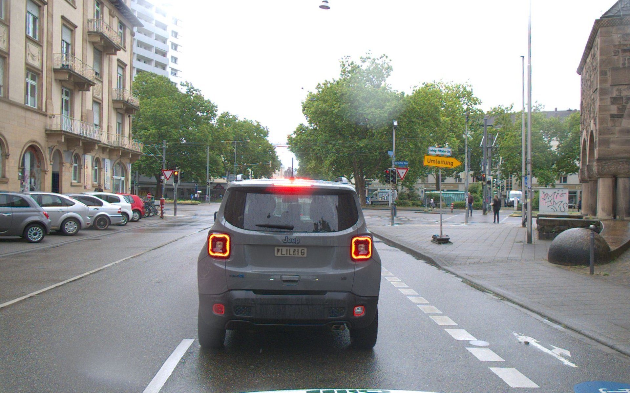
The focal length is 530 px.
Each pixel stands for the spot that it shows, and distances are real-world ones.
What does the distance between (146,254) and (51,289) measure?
5116mm

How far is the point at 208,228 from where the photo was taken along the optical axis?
4.94 meters

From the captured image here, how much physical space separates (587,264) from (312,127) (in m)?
66.7

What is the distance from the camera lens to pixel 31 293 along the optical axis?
8337 millimetres

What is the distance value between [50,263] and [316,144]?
60.5m

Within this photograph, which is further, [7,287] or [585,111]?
[585,111]

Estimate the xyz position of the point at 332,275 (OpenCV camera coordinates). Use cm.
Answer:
(11, 70, 472)

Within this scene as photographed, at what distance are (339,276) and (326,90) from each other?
69.5 m

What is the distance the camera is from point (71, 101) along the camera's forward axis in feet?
111

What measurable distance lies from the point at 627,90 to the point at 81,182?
104 ft

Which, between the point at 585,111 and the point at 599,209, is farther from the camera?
the point at 585,111

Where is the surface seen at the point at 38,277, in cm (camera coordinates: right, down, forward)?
(-528, 151, 996)

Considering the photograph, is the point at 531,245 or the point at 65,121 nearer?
the point at 531,245

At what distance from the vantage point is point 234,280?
4763 mm

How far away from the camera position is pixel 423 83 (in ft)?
256

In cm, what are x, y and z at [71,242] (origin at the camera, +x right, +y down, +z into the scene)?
(-837, 157, 1781)

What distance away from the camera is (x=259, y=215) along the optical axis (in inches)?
186

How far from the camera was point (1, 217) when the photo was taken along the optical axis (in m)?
16.0

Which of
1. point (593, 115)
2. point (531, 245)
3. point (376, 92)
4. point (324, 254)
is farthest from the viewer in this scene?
point (376, 92)

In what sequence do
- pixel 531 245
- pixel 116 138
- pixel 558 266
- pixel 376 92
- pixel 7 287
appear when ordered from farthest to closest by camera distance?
pixel 376 92, pixel 116 138, pixel 531 245, pixel 558 266, pixel 7 287

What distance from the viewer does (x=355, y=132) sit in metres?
79.0

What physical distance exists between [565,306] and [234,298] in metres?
5.21

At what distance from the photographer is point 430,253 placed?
13937mm
